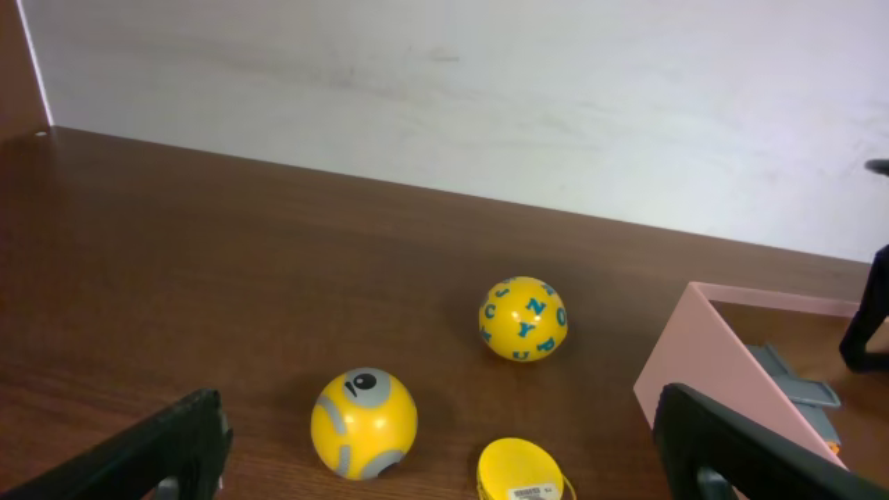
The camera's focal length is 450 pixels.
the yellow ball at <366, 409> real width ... 2.2 in
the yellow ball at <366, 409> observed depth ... 9.0 in
